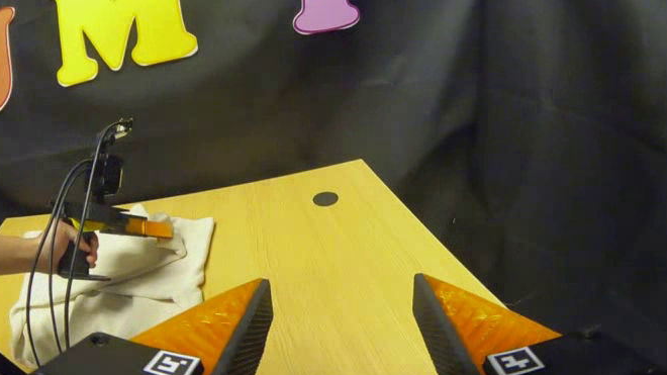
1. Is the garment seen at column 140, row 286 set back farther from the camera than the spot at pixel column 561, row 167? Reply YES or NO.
NO.
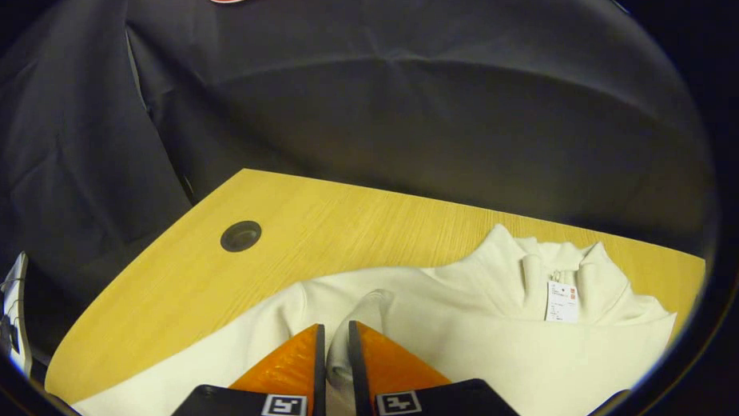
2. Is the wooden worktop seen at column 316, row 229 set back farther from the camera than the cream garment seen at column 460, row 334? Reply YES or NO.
YES.
